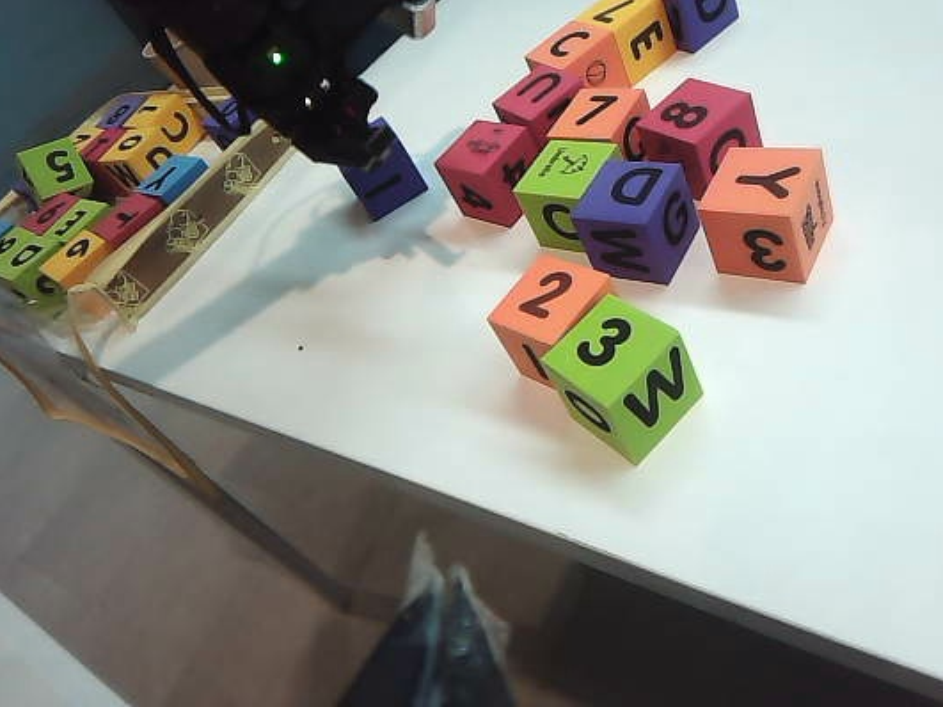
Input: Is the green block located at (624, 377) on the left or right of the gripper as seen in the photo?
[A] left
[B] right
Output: [B] right
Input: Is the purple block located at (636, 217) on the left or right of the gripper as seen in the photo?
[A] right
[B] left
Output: [A] right
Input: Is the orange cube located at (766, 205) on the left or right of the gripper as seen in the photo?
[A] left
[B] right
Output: [B] right
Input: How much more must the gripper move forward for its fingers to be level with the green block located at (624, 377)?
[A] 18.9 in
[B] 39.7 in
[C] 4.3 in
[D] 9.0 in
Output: [D] 9.0 in
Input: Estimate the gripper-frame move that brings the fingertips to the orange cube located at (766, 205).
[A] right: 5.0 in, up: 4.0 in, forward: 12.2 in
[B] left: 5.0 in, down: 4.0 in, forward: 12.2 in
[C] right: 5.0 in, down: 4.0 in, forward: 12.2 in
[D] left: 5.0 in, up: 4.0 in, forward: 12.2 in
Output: [C] right: 5.0 in, down: 4.0 in, forward: 12.2 in
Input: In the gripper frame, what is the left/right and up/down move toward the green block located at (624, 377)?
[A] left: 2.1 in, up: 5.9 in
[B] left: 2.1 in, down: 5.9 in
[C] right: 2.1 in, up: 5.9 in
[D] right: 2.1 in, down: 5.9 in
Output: [D] right: 2.1 in, down: 5.9 in
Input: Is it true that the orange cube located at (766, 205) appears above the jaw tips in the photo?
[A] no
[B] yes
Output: [B] yes
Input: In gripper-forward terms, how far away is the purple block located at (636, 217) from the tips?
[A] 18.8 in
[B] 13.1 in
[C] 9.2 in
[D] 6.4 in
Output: [B] 13.1 in
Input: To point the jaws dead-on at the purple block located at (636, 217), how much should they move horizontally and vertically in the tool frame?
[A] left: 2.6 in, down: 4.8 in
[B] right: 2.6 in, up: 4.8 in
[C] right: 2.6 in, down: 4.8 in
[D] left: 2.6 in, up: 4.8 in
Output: [C] right: 2.6 in, down: 4.8 in
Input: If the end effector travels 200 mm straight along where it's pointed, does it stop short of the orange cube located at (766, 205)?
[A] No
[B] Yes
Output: [B] Yes
